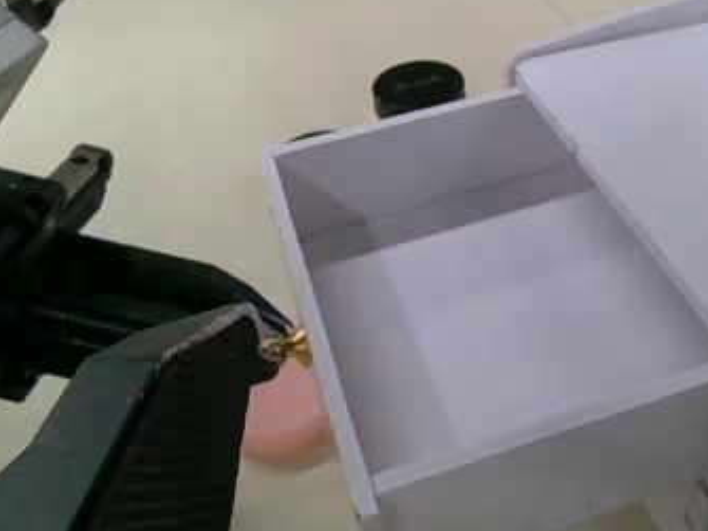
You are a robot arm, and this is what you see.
1. Is the surface at <189, 521> nearer to the point the photo was taken from than the surface at <626, 341>?
yep
2. Which is further off, the surface at <660, 472> or the surface at <337, 153>? Tell me briefly.
the surface at <337, 153>
3. Which is nearer in depth, the surface at <525, 123> or the surface at <444, 515>? Tell me briefly.
The surface at <444, 515> is closer to the camera.
4. quick q: the surface at <656, 144> under 40cm from the cam?
yep
